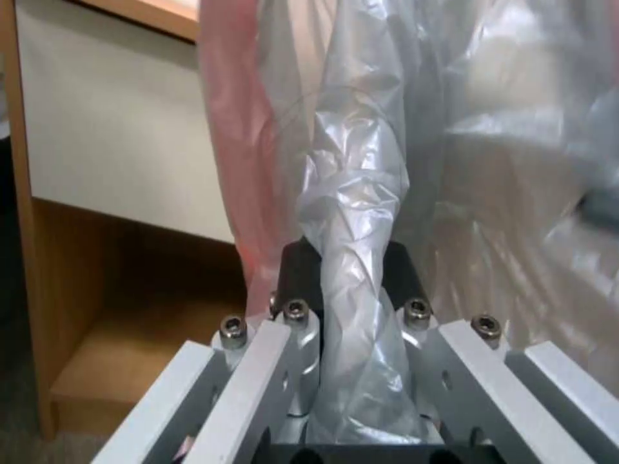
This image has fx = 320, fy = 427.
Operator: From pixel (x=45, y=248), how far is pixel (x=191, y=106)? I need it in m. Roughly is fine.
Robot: Just about 0.21 m.
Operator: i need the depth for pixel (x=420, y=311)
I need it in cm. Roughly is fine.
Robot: 10 cm, roughly.
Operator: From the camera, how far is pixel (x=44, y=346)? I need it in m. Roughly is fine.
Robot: 0.37 m from the camera.
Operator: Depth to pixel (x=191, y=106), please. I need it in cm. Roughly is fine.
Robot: Its depth is about 30 cm.
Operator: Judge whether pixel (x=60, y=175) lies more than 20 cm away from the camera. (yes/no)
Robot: Yes.
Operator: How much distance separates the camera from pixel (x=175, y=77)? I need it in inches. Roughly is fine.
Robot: I'd say 11 in.
